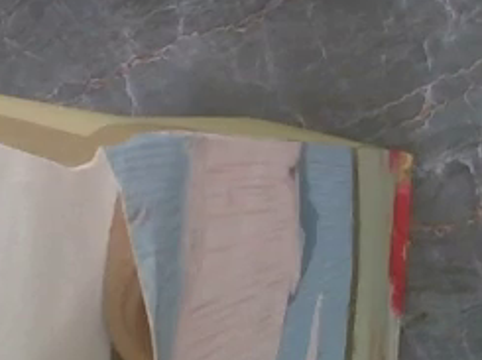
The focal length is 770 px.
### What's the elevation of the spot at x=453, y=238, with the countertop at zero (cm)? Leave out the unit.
0.0

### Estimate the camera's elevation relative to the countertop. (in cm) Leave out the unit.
33.8

